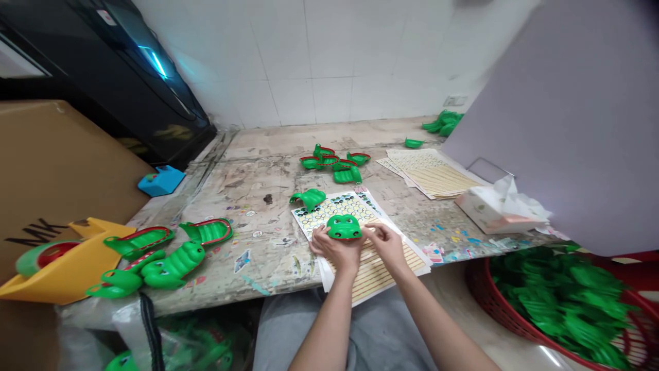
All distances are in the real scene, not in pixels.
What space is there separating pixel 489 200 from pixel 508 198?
0.048 metres

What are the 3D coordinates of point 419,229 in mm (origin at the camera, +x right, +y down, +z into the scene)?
(247, 150, 437)

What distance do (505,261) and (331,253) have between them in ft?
3.366

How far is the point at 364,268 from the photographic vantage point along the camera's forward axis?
13.96 inches

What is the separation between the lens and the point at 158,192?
0.574m

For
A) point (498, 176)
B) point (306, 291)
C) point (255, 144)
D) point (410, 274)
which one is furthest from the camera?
point (255, 144)

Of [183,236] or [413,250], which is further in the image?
[183,236]

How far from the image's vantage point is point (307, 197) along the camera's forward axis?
470mm

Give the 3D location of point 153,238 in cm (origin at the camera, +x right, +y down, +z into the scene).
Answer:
(-45.8, 17.6, 42.2)

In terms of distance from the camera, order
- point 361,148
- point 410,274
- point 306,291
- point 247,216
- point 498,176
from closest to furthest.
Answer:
point 410,274
point 306,291
point 247,216
point 498,176
point 361,148

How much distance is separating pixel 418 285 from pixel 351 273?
113 mm

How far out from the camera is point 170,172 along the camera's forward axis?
60.9cm

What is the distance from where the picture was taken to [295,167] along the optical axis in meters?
0.708

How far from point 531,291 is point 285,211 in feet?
3.759

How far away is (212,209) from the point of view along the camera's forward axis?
520 millimetres

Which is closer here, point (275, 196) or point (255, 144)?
point (275, 196)

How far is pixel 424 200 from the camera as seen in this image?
1.712 feet

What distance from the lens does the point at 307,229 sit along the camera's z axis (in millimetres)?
435

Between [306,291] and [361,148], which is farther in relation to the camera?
[361,148]

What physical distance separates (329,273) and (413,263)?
7.34 inches

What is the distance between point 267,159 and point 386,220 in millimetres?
629

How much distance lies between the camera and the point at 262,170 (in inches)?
27.67

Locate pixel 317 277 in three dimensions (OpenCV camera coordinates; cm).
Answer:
(-2.2, 25.5, 34.4)
